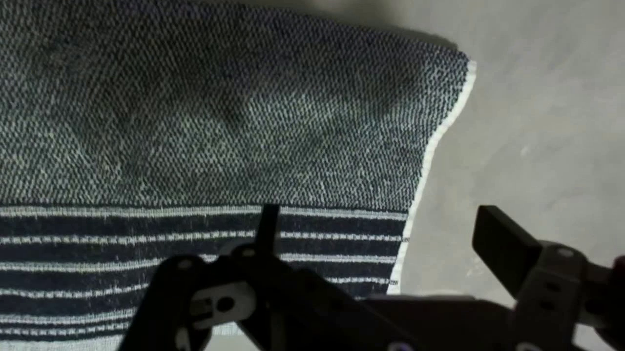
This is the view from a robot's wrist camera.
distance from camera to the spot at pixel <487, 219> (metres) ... 0.149
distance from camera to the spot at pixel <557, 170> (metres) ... 0.309
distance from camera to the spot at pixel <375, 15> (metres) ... 0.235
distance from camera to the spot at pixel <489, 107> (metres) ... 0.275
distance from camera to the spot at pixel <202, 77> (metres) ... 0.215
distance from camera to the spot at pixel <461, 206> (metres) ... 0.303
